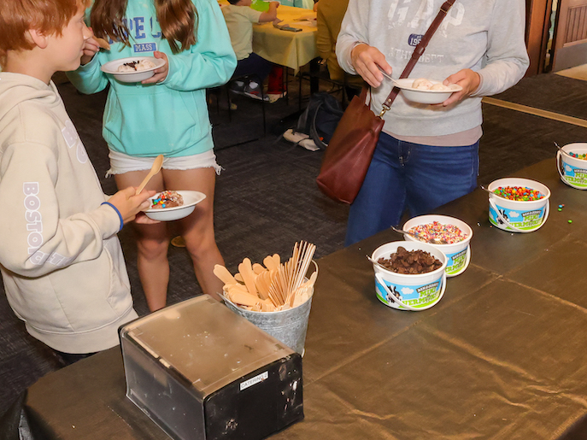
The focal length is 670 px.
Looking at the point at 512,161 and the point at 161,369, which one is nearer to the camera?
the point at 161,369

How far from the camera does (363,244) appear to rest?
1685 mm

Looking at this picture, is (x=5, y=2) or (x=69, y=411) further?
(x=5, y=2)

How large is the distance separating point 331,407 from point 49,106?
86 centimetres

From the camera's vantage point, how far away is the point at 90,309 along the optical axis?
63.9 inches

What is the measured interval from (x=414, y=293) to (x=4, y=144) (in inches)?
33.9

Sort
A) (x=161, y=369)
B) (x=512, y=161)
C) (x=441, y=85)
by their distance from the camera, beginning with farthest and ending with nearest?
(x=512, y=161) → (x=441, y=85) → (x=161, y=369)

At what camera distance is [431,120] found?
76.4 inches

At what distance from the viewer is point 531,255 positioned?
162 centimetres

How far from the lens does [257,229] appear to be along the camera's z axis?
3.68 m

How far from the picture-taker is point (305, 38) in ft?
15.6

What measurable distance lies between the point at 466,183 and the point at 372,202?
0.96 ft

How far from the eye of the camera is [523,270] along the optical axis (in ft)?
5.11

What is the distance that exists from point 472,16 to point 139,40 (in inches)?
37.1

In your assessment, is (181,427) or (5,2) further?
(5,2)

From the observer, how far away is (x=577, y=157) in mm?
1971

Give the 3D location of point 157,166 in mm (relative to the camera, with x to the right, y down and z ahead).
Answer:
(-292, -111, 1540)

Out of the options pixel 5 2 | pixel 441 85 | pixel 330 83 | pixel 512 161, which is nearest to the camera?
pixel 5 2

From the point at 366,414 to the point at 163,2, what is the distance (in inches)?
53.7

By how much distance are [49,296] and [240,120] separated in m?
4.11

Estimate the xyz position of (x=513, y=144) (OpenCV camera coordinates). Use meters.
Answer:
(1.55, -0.50, 4.62)

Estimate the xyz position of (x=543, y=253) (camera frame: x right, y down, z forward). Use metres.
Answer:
(0.63, 0.09, 1.63)

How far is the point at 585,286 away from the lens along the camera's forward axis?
148 cm
